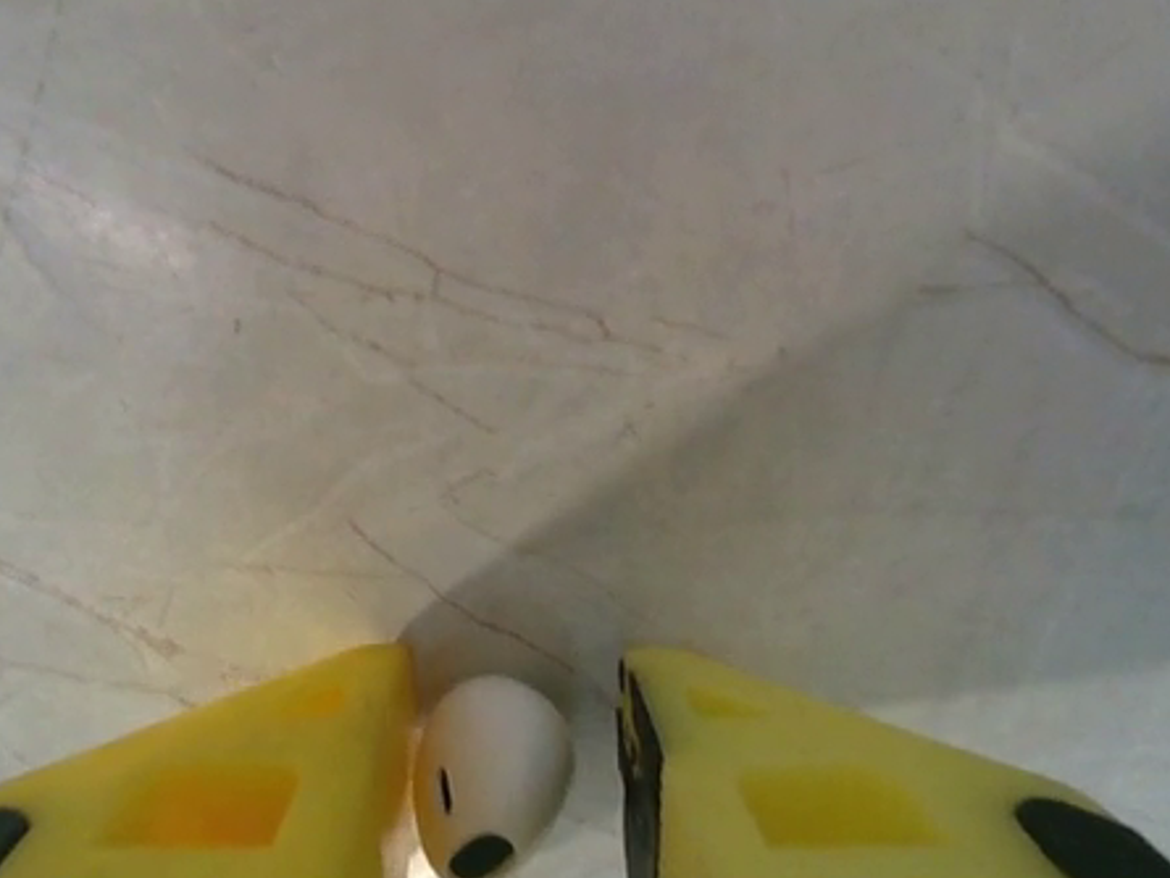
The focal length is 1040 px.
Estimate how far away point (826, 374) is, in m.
0.078
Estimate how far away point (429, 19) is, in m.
0.066
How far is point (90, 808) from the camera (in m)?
0.064
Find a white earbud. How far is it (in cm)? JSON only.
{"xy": [492, 761], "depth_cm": 8.0}
